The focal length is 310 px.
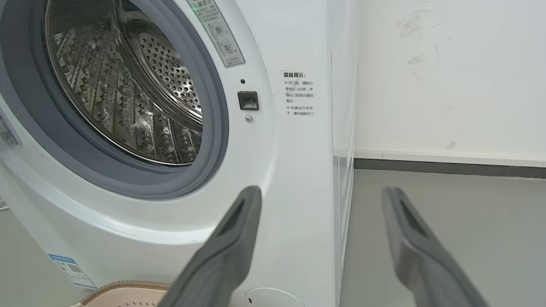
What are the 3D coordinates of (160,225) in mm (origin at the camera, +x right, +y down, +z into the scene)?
(-189, 122, 539)

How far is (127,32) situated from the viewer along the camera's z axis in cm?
82.5

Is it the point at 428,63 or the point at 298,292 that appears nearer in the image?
the point at 298,292

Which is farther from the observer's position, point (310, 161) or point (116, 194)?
point (116, 194)

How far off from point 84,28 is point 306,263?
60.9cm

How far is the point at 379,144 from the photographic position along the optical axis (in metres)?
0.977

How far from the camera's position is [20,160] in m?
0.550

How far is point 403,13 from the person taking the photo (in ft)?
2.536

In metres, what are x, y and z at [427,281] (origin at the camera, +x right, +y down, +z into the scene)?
(0.039, 0.032, 0.071)

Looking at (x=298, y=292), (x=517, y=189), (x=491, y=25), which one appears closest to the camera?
(x=298, y=292)

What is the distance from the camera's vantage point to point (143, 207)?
1.734 feet

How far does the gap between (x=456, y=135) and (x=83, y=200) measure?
0.950 m

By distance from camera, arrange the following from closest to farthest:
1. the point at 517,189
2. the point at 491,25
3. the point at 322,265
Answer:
the point at 322,265 < the point at 491,25 < the point at 517,189

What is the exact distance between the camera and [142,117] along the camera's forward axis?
2.602 ft

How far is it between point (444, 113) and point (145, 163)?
795 millimetres

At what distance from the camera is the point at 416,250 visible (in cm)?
7.8

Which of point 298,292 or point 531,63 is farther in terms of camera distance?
point 531,63

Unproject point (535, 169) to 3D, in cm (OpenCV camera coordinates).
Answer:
(82.0, 4.5, 84.6)

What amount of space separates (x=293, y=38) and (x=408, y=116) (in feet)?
2.363

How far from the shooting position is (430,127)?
891 millimetres

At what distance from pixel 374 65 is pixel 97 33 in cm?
67.0

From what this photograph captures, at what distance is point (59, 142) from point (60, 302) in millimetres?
462

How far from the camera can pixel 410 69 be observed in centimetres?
83.2
